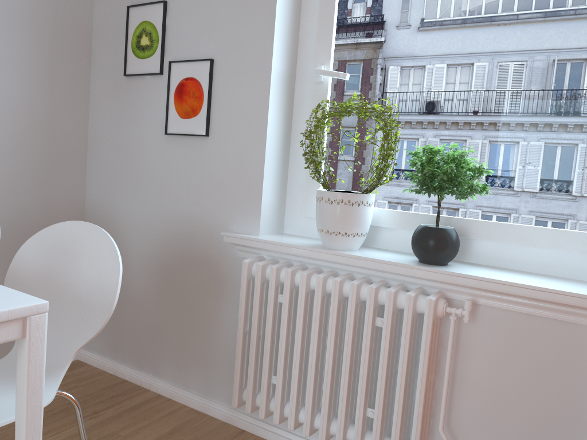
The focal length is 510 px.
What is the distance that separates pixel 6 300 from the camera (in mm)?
1034

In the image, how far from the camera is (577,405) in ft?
4.78

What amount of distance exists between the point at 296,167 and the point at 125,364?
1296 millimetres

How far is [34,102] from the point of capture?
2.33 m

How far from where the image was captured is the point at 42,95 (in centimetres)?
236

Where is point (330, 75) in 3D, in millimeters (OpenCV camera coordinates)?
(202, -537, 1963)

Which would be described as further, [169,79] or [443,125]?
[169,79]

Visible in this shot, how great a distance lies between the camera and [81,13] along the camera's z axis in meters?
2.48

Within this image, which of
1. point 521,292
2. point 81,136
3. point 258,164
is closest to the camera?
point 521,292

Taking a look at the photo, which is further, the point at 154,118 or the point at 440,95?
the point at 154,118

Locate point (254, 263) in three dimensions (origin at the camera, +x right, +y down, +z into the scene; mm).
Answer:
(-92, 190, 1945)

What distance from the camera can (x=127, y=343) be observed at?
2.48 metres

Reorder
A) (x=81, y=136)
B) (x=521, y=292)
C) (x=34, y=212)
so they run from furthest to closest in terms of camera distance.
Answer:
(x=81, y=136) > (x=34, y=212) > (x=521, y=292)

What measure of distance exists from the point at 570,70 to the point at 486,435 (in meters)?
1.17

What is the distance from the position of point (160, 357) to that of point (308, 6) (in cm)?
168

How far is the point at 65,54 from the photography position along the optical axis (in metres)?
2.43

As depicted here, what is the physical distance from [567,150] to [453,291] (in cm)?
57

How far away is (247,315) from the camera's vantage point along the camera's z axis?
6.43 feet

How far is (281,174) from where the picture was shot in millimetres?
2126

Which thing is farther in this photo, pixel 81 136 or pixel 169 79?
pixel 81 136

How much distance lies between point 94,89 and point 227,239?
3.72 feet

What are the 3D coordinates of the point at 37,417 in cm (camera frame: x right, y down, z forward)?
(-50, 43, 106)

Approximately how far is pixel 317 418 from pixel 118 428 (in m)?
0.81
